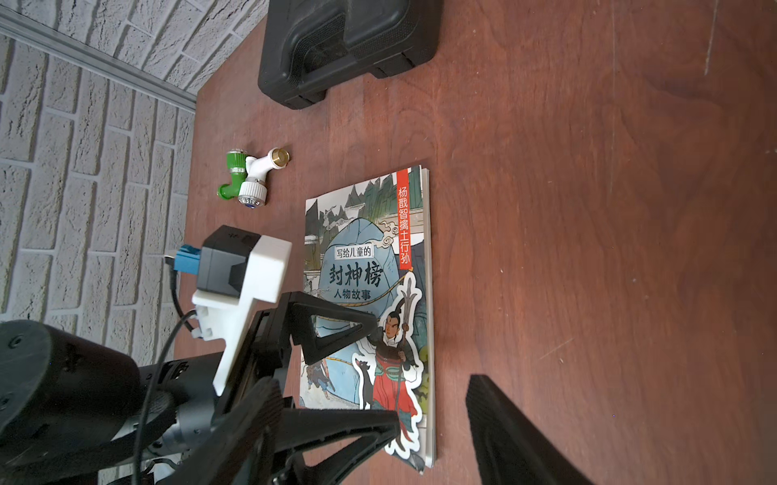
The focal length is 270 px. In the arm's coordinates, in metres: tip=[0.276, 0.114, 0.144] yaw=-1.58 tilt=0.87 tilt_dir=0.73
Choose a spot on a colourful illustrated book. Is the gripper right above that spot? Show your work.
Colourful illustrated book: pixel (362, 235)
Going straight down, the gripper lands at: (495, 333)
Error right in the picture ≈ -0.132 m
Error up in the picture ≈ 0.081 m
Picture right, in the arm's axes = (cos(yaw), sin(yaw)) = (cos(-1.58), sin(-1.58)) = (-0.009, -1.000)
Picture up, in the arm's axes = (-sin(yaw), cos(yaw)) = (1.000, -0.009)
Move = error right × picture right + error up × picture up = -0.132 × (-0.009, -1.000) + 0.081 × (1.000, -0.009) = (0.082, 0.131) m
Goal = tip + move = (0.276, 0.114) + (0.082, 0.131) = (0.358, 0.245) m
Length of the move = √(0.082² + 0.131²) = 0.155 m
Lined up (within 0.02 m)? 0.155 ≥ 0.02, so no
